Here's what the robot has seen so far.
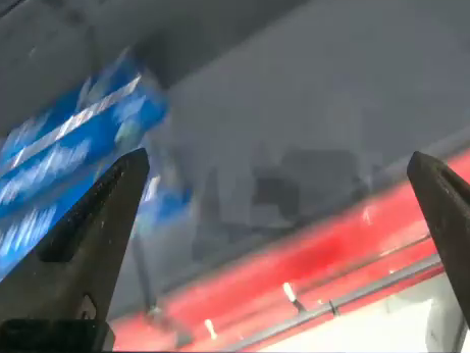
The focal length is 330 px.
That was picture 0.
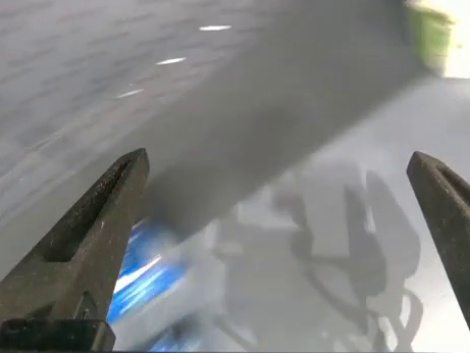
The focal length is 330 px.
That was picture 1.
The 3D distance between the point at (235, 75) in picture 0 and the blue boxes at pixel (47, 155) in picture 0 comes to 15.0 cm.
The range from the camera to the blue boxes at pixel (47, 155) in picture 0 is 24.8 cm.
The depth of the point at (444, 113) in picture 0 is 18.4 cm.
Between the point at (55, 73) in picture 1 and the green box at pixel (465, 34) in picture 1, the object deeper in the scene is the point at (55, 73) in picture 1.
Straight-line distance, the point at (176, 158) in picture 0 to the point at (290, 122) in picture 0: 8.8 cm.
